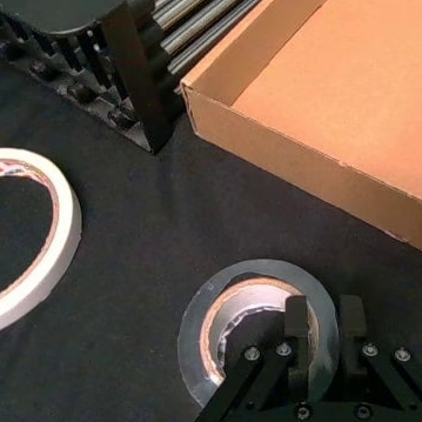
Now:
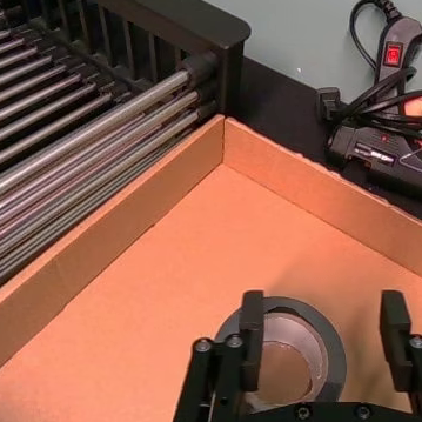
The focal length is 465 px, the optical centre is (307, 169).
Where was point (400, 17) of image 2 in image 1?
out of view
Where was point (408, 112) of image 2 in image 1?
out of view
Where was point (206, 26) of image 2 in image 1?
out of view
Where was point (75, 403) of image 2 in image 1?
[300, 117]
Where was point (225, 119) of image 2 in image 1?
out of view
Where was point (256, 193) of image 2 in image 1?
out of view
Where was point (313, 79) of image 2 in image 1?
out of view
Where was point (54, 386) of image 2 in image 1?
[280, 108]
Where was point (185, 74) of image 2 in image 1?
out of view
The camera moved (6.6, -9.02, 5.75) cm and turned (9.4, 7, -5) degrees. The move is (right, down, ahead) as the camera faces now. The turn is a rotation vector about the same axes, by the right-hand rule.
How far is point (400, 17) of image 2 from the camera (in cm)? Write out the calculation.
In image 1: out of view, so can't triangulate
Estimated depth ≈ 29.8 cm
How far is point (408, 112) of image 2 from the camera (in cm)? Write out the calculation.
In image 1: out of view, so can't triangulate
Estimated depth ≈ 30.2 cm
